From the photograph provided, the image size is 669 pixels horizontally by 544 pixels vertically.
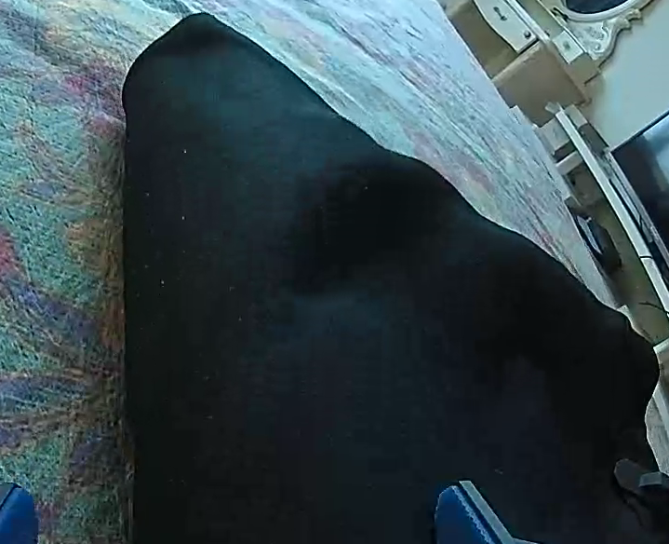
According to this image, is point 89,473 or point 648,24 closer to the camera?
point 89,473

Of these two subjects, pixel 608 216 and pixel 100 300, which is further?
pixel 608 216

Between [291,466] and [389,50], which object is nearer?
[291,466]

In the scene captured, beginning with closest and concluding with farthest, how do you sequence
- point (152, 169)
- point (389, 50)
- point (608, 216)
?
point (152, 169) → point (389, 50) → point (608, 216)

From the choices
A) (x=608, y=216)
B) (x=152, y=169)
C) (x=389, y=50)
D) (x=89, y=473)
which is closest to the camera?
(x=89, y=473)

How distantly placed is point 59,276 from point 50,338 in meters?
0.019

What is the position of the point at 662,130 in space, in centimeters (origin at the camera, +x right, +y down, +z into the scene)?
(118.4, -52.0, 176.8)

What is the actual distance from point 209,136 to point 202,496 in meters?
0.097

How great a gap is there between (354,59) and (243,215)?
349 millimetres

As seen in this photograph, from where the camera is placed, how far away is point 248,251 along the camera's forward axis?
0.137m

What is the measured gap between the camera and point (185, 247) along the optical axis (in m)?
0.135

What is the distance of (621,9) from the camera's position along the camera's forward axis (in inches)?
86.07

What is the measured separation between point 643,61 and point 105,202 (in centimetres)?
253.7

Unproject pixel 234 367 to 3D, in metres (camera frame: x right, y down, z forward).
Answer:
(-0.021, 0.020, 0.119)

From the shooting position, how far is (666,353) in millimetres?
1449

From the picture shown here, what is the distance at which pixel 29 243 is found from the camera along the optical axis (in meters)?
0.130

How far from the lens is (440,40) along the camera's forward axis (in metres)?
0.955

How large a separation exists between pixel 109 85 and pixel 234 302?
11.5 centimetres

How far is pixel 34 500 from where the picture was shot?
97 millimetres

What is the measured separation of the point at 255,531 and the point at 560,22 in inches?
108.21

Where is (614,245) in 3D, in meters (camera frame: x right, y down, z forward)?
(0.959, -0.110, 1.792)

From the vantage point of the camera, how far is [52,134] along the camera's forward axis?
15.7cm

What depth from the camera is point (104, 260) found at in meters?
0.146
